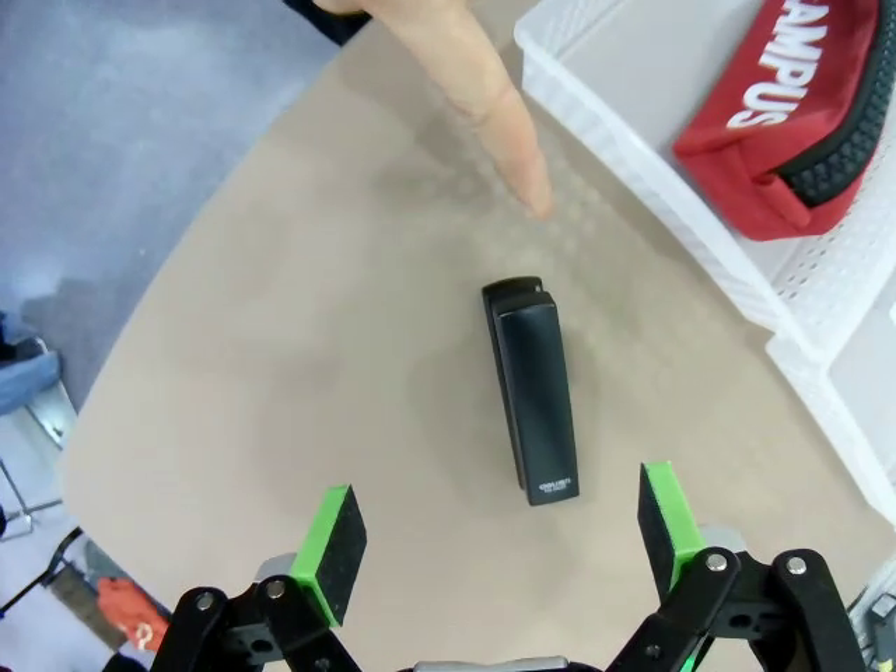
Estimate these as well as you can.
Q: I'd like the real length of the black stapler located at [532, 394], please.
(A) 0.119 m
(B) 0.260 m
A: A
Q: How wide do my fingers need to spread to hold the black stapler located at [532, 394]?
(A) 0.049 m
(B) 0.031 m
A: B
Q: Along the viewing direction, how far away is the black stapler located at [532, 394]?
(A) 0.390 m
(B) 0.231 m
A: B
